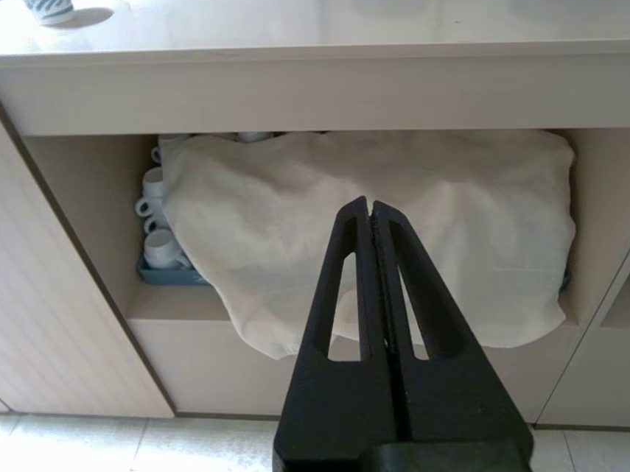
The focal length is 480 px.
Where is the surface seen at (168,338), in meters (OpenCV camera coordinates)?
(-0.283, 0.197, 0.935)

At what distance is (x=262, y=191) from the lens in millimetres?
862

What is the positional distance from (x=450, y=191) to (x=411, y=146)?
4.55 inches

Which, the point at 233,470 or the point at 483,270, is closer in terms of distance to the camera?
the point at 483,270

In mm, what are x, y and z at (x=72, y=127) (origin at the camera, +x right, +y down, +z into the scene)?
(-312, -141, 623)

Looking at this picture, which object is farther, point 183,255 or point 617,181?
point 183,255

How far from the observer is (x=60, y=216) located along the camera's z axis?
72.8 cm

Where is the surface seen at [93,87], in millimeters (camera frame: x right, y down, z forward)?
(-265, -178, 578)

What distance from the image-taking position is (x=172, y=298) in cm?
92.6

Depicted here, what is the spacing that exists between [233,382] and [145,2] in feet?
2.421

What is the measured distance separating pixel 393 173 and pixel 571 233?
0.325m

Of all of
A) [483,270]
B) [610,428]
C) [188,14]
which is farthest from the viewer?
[610,428]

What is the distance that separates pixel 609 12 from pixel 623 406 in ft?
2.716

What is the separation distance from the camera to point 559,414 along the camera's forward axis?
103.2 cm

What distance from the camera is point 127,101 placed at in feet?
1.927

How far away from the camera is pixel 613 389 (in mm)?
942

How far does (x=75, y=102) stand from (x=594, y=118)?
0.624 m

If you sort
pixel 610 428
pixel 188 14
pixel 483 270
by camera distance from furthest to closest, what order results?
pixel 610 428, pixel 483 270, pixel 188 14

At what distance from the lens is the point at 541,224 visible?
2.632 feet

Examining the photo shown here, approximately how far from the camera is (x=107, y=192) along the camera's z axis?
84.7 cm

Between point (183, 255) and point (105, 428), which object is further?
point (105, 428)

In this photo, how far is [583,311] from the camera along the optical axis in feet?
2.658

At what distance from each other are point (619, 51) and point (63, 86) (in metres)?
0.627
